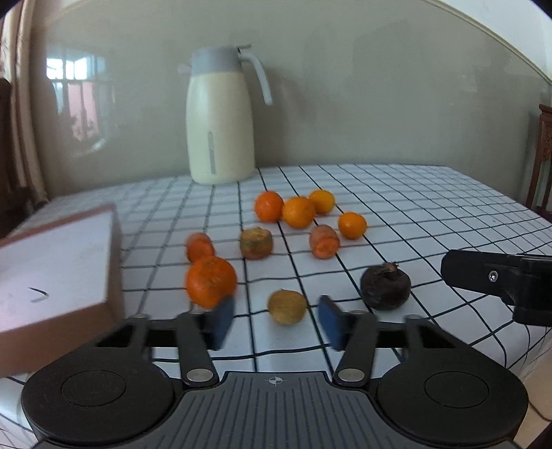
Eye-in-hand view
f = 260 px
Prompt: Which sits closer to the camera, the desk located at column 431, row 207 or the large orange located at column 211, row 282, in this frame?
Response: The closer one is the large orange.

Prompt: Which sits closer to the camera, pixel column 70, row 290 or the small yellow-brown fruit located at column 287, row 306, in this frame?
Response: The closer one is the small yellow-brown fruit located at column 287, row 306.

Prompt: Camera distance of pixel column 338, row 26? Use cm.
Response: Looks like 46 cm.

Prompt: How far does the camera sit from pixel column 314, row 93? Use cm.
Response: Estimated at 54 cm.

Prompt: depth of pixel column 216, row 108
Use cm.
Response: That's 41 cm.

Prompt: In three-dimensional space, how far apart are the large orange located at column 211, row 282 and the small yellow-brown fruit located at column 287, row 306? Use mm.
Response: Around 59 mm, point to point.

